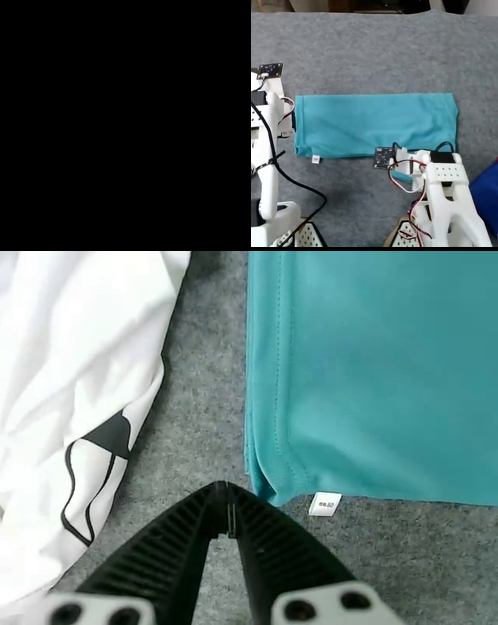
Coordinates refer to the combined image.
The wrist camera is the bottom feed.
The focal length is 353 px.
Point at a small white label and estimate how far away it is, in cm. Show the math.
Pixel: (325, 504)
Edge pixels: (310, 503), (338, 505)
Size in pixels = sqrt((338 - 310)^2 + (505 - 503)^2) = 28 px
Physical size ≈ 1.6 cm
Distance from the camera = focal length * physical size / size in pixels = 353 * 1.6 / 28 = 20.2 cm
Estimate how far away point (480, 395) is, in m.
0.17
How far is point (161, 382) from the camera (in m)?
0.17
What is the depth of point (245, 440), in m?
0.19
